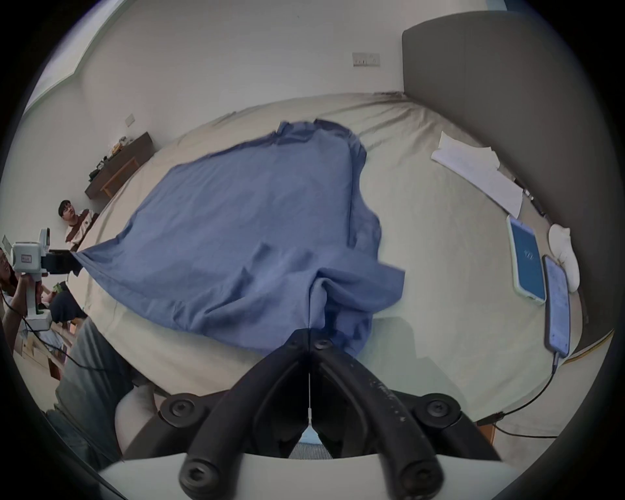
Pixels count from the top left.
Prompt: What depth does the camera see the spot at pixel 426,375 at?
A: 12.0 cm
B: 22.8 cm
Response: A

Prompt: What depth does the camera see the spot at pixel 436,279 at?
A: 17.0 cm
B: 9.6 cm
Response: A

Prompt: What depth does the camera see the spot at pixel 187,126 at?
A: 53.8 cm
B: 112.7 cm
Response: B

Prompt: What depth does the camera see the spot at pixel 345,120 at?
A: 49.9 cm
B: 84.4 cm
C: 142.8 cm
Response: A

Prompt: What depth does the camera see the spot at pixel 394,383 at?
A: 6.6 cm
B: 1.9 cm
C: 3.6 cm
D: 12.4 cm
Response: D

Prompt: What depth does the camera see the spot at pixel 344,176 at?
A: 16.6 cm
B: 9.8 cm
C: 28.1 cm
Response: C

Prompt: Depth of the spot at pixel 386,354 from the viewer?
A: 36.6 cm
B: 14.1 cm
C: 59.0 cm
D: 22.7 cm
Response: B

